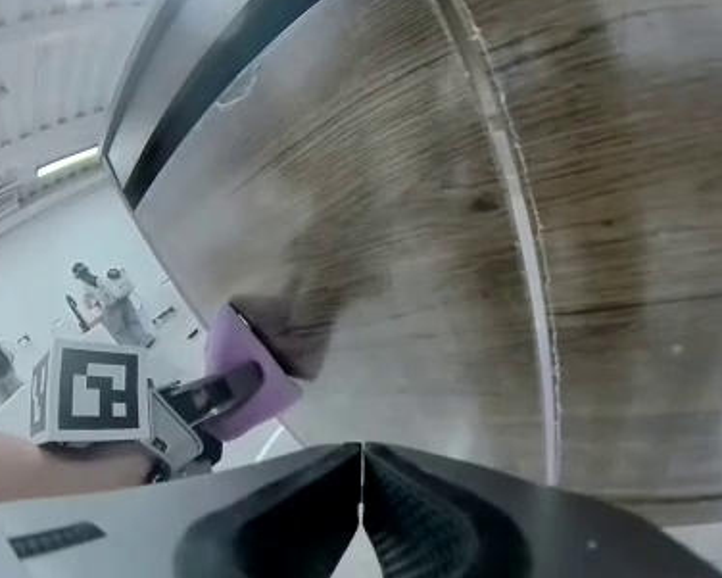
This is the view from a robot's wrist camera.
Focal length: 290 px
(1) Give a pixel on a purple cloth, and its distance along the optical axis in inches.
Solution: <267, 388>, 11.1 inches
